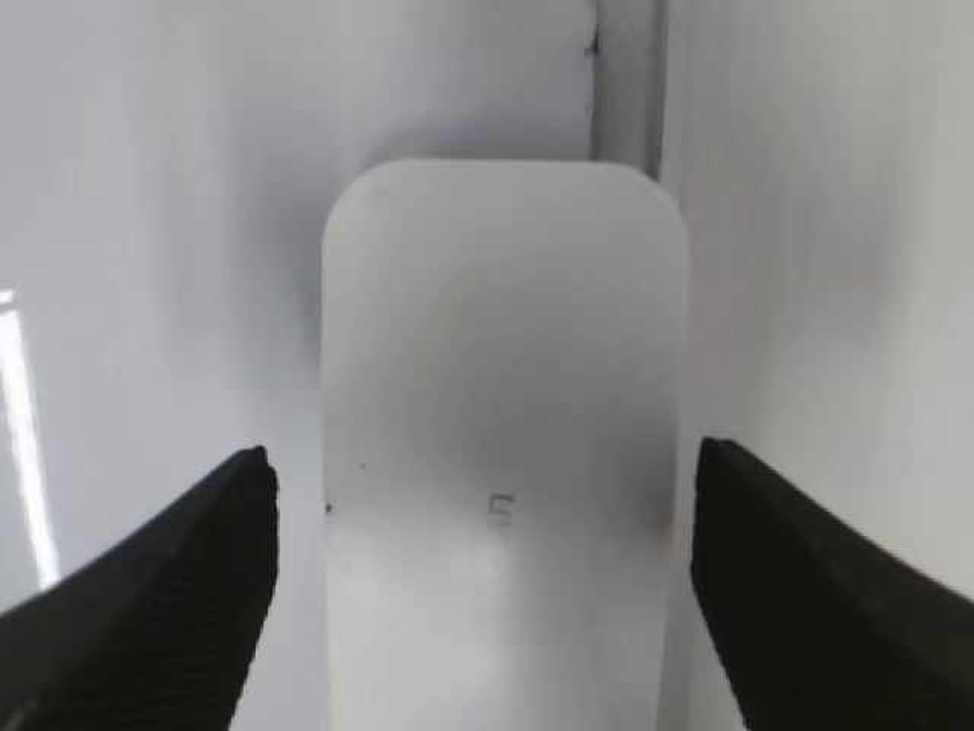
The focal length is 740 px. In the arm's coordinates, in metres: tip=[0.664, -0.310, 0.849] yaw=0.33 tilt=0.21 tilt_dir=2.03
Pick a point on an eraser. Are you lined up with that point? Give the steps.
Eraser: at (502, 459)
Where the gripper would land: (483, 470)
Error right in the picture ≈ 0.004 m
Error up in the picture ≈ 0.002 m
Picture right, in the arm's axes = (cos(yaw), sin(yaw)) = (cos(0.33), sin(0.33)) = (0.946, 0.324)
Picture up, in the arm's axes = (-sin(yaw), cos(yaw)) = (-0.324, 0.946)
Move = error right × picture right + error up × picture up = 0.004 × (0.946, 0.324) + 0.002 × (-0.324, 0.946) = (0.003, 0.003) m
Target = tip + move = (0.664, -0.310) + (0.003, 0.003) = (0.667, -0.307) m
Length of the move = √(0.003² + 0.003²) = 0.004 m
Lined up (within 0.02 m)? 0.004 < 0.02, so yes
